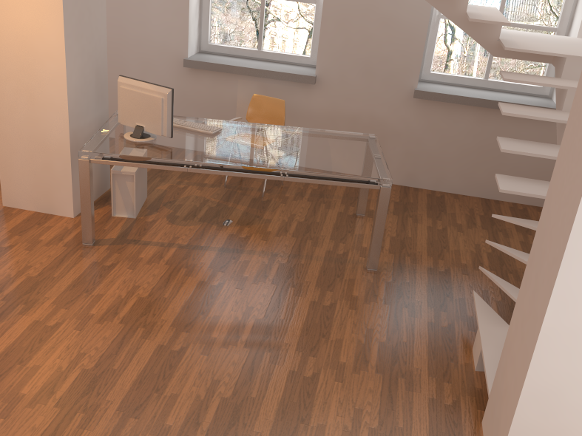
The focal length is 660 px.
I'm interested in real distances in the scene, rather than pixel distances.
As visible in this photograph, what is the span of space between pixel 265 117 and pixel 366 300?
2.35 metres

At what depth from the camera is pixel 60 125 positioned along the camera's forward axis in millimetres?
5017

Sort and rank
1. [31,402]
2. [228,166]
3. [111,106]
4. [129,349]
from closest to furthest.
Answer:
[31,402] < [129,349] < [228,166] < [111,106]

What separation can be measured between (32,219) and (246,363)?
8.05ft

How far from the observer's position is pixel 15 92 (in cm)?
497

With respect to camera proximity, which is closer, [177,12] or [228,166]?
[228,166]

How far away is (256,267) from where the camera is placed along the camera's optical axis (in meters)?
4.87

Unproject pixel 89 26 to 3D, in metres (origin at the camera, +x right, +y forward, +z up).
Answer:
(-1.56, 5.09, 1.49)

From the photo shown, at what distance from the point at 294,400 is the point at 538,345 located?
1380mm

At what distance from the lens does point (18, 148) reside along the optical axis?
5.16 m

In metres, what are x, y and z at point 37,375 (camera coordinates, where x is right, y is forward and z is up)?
(-1.38, 3.54, -0.86)

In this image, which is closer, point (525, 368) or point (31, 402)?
point (525, 368)

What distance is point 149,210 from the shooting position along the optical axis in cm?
559

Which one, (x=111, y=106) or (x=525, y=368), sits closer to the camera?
(x=525, y=368)

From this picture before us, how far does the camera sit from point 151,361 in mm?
3739

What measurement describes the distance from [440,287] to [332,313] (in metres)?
0.96

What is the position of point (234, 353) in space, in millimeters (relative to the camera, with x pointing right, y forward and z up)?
(-339, 3885, -807)

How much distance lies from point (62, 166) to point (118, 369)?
2.13m

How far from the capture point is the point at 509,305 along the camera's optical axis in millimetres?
4716

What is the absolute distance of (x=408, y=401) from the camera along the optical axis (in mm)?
3641

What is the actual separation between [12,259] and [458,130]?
418 cm

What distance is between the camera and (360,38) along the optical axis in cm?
623

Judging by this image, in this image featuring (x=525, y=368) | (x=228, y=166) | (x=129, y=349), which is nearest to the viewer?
(x=525, y=368)
